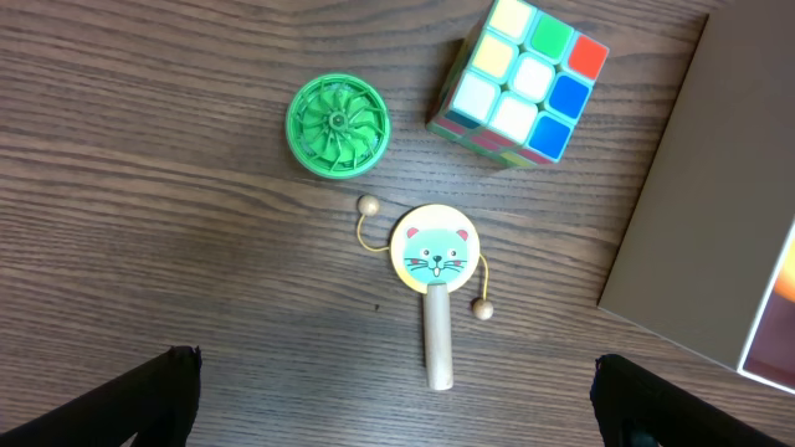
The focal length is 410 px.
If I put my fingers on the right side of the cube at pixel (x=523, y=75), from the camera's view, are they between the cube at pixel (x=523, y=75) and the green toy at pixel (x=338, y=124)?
no

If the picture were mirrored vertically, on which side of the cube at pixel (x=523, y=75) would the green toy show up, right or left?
left

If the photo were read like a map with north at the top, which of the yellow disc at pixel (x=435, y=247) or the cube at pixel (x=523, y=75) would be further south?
the yellow disc

